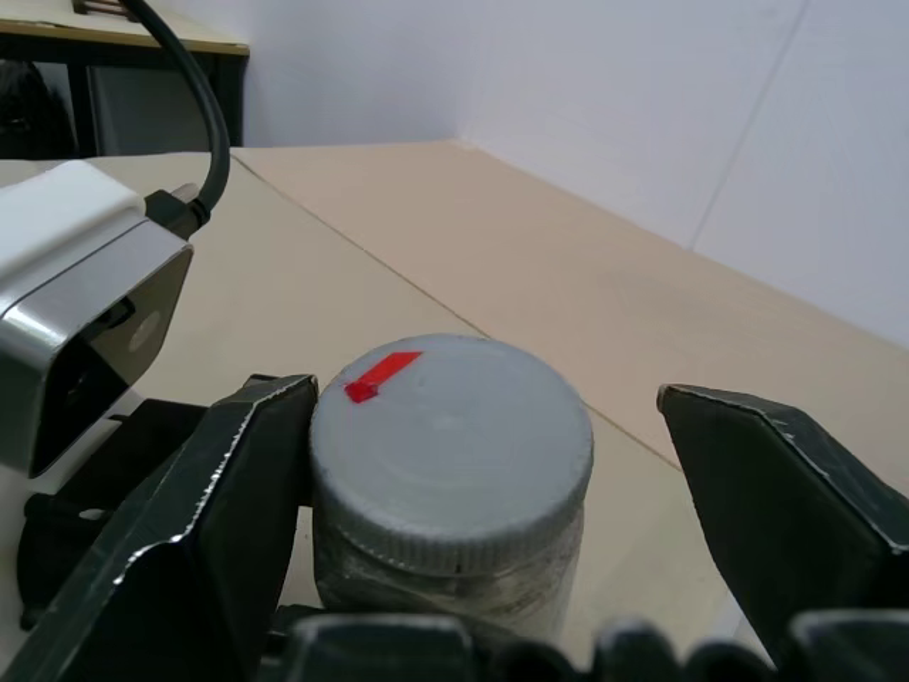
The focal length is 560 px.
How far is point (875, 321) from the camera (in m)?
0.57
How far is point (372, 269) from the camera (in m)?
0.46
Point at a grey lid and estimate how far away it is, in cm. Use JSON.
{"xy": [452, 444], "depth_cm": 7.9}
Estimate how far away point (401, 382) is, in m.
0.09
